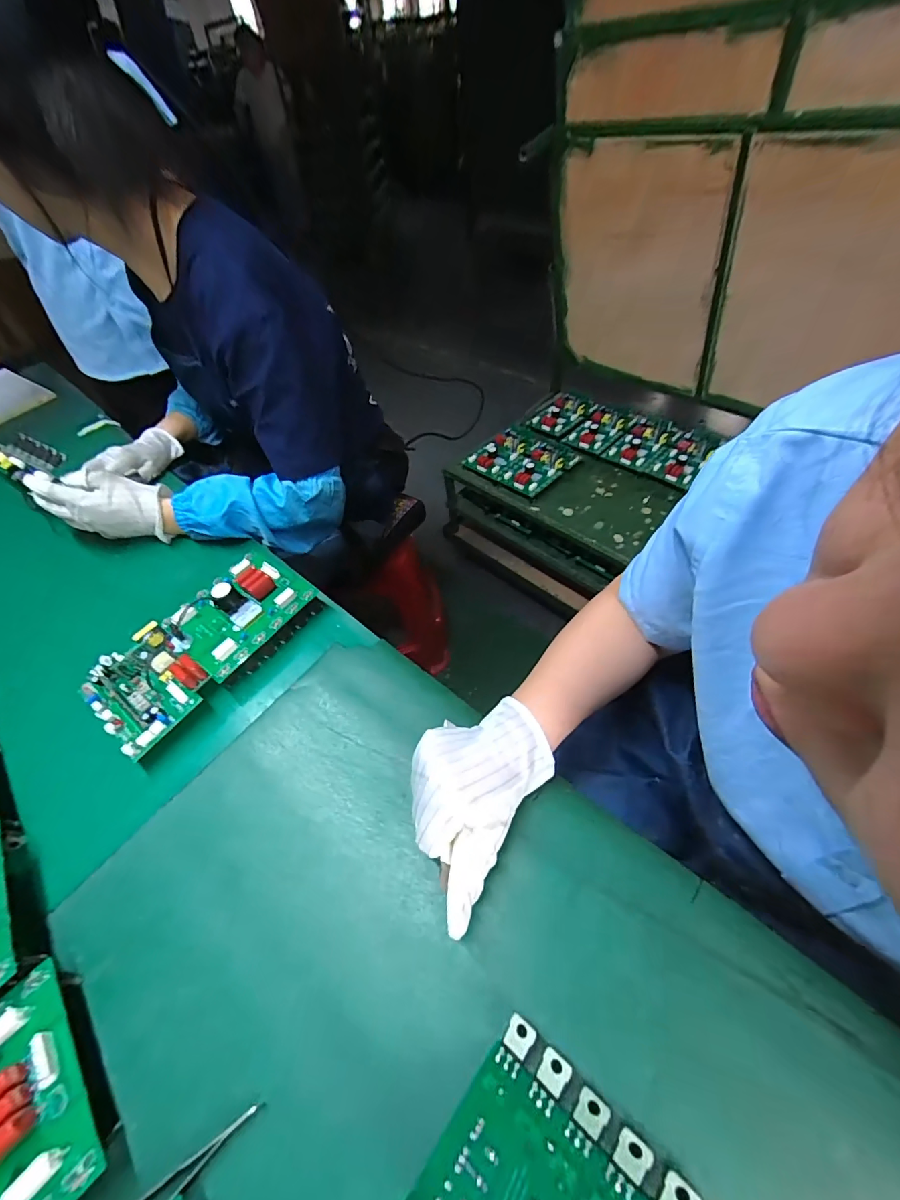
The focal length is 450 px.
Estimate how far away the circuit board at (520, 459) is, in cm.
123.8
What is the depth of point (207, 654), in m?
0.453
